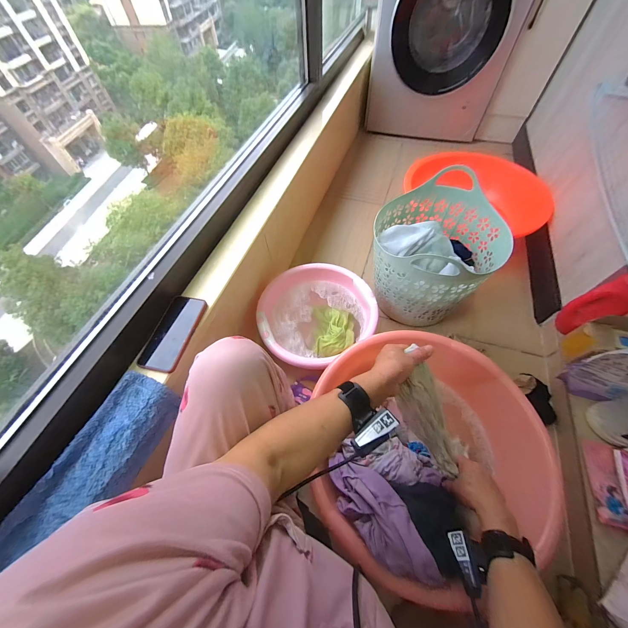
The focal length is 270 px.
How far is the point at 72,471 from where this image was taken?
0.42m

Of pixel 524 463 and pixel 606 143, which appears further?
pixel 606 143

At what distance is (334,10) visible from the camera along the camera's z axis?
151.4 centimetres

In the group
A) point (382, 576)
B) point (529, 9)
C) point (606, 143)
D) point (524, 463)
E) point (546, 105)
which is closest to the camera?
point (382, 576)

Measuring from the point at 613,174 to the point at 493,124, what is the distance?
0.96 meters

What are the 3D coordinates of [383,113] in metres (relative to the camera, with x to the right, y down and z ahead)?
(0.389, -1.125, 1.502)

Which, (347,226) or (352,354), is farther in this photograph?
(347,226)

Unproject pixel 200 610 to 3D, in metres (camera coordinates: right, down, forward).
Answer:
(-0.058, 0.150, 0.135)

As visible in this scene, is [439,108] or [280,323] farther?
[439,108]

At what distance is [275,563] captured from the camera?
209 millimetres

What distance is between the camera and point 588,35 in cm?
106.9

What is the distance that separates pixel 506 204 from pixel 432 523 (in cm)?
121.8

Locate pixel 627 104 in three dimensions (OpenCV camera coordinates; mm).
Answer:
(877, -585, 746)

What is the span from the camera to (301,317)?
0.82 metres

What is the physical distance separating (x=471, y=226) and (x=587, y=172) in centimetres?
41.3

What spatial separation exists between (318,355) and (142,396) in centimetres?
42.3

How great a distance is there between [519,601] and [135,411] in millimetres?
605

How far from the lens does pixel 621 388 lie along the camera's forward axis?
632 millimetres

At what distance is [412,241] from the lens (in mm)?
743

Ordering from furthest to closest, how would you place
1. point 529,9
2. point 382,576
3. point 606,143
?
point 529,9, point 606,143, point 382,576

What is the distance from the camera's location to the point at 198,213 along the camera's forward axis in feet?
2.07

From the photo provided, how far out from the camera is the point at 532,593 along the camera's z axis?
32.5 cm

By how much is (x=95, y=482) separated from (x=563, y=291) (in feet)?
4.00
